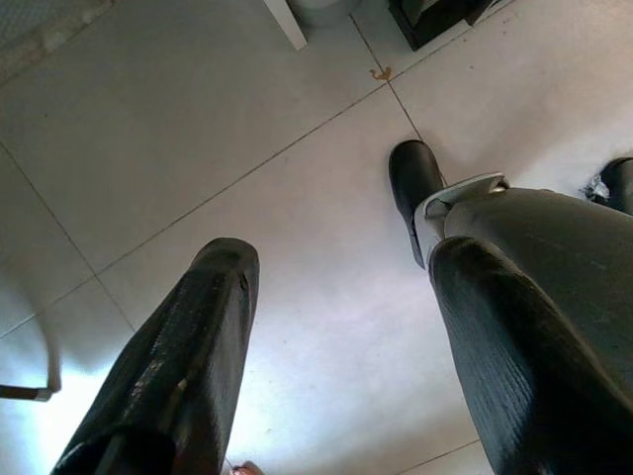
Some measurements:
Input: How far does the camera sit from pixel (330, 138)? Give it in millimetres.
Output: 584 mm
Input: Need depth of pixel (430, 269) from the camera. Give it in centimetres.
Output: 10.9 cm
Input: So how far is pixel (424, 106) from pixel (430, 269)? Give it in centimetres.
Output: 50.3 cm
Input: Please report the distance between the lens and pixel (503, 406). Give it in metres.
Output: 0.068 m
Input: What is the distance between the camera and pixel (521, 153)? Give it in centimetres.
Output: 56.0 cm
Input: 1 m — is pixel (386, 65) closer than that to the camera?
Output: Yes
